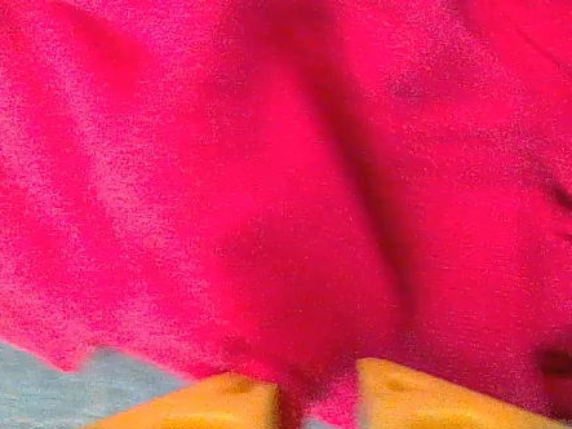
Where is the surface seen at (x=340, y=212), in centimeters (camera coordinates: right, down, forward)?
(1.3, -0.1, 11.9)

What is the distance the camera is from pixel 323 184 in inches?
4.73

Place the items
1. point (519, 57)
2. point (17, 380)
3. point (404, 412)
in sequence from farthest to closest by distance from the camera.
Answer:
point (17, 380) > point (519, 57) > point (404, 412)

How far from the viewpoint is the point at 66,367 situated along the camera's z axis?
10.17 inches

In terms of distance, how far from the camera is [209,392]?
7.9 cm

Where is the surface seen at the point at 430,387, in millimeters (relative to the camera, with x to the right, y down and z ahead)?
(22, 26, 77)

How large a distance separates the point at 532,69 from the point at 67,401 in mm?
260

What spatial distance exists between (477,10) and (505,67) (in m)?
0.014

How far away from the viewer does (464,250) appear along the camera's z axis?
0.376ft

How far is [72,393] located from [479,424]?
241 millimetres

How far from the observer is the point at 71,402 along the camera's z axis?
262 millimetres

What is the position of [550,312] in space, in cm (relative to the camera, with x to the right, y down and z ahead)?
(5.9, 2.2, 10.9)

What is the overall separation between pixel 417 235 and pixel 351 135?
29mm

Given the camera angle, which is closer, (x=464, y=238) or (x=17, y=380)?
(x=464, y=238)

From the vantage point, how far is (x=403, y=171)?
11.8cm

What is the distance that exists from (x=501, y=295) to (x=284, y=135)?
0.063 m

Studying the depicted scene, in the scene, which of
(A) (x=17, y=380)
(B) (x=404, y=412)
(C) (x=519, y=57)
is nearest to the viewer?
(B) (x=404, y=412)

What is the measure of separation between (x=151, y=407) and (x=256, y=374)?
0.058 feet

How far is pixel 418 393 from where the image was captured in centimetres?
7.6

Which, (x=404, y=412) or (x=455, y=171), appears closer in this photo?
(x=404, y=412)

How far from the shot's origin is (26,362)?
0.926 feet

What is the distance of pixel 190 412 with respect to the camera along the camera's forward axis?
7.3 cm

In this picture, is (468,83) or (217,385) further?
(468,83)
